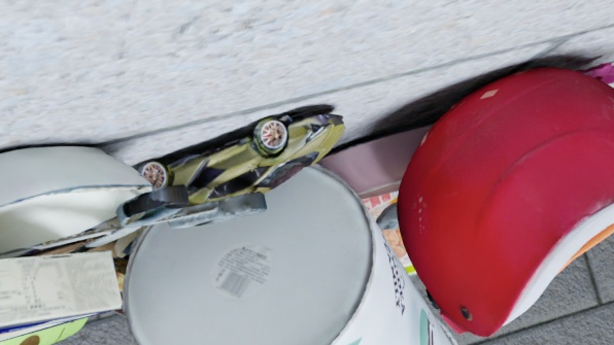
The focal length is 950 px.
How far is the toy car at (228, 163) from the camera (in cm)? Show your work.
Opposite edges: (156, 189), (343, 121)
Actual size ≈ 13.1 cm
Size in the image = sqrt((343 - 156)^2 + (189 - 121)^2) = 199 px
Distance from the camera = focal length * actual size / size in the image = 950 * 13.1 / 199 = 62.5 cm
